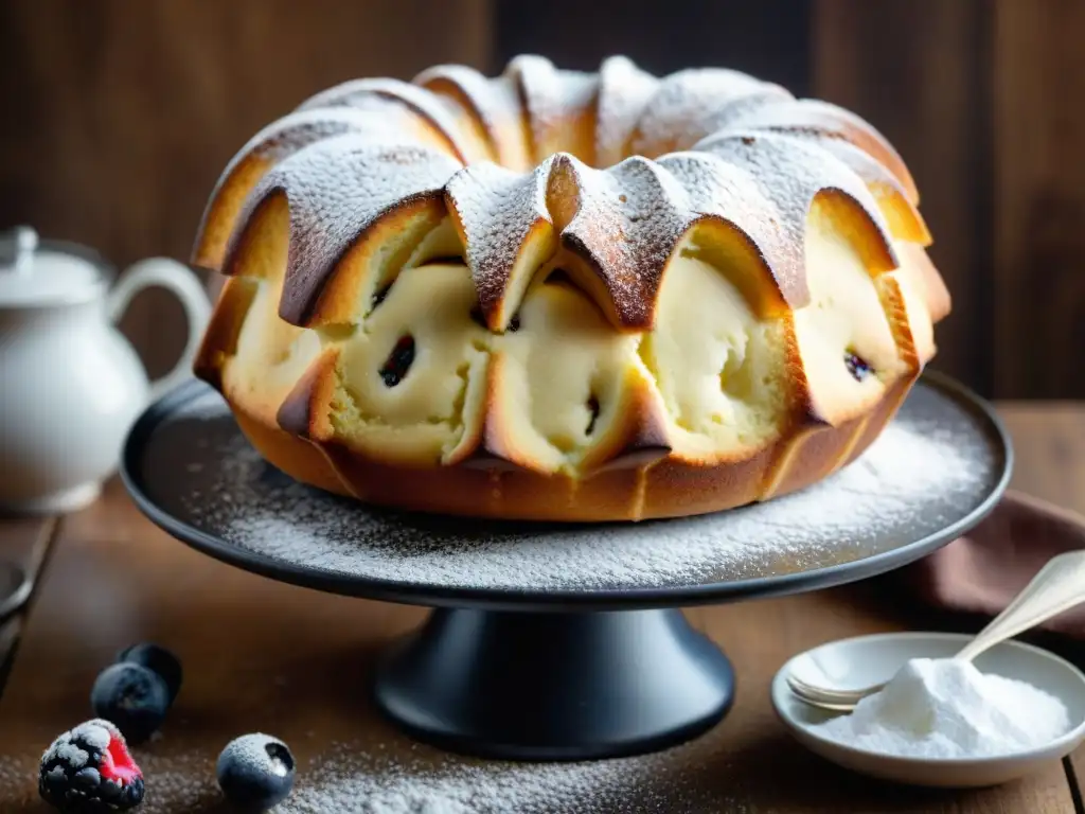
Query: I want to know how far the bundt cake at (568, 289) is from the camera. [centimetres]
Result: ~77.3 cm.
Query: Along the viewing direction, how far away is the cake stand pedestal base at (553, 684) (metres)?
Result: ~0.812 m.
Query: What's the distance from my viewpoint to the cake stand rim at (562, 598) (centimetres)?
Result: ~71.6 cm.
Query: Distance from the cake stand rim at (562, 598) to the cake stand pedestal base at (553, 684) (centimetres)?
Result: ~10.3 cm.
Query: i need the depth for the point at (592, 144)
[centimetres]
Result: ~91.7 cm.
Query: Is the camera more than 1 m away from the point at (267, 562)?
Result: No.
